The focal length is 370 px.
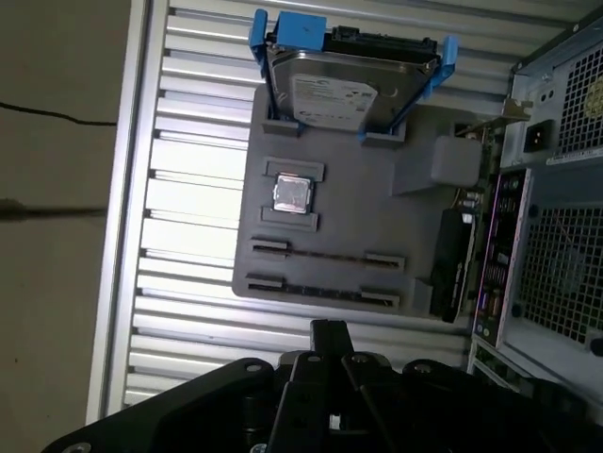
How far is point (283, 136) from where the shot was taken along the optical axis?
0.35 m

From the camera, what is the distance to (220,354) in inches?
14.75

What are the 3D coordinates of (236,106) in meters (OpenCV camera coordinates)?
(-0.065, -0.122, 0.363)

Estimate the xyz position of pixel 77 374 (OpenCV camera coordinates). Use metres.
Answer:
(-0.720, 0.459, 1.181)

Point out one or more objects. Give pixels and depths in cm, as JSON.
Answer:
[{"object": "small square chip", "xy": [291, 195], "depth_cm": 34.7}, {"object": "dark card", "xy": [451, 268], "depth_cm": 29.9}, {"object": "ram", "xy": [324, 292], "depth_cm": 36.1}, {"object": "grey holder", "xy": [376, 203], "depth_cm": 36.0}]

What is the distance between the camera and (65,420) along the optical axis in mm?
1197

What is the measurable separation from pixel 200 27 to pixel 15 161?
112.1 centimetres

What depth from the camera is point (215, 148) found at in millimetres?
364

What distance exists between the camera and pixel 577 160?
257 mm

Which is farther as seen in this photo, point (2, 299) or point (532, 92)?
point (2, 299)

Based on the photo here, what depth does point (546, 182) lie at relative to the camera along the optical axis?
286mm

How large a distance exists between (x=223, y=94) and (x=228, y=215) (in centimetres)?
11.8

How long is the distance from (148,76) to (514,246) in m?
0.37

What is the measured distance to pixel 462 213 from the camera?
29.6 cm

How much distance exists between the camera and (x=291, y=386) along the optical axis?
100 mm

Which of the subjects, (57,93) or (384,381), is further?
(57,93)

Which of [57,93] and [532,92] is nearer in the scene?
[532,92]

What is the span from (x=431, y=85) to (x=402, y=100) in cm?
3.0
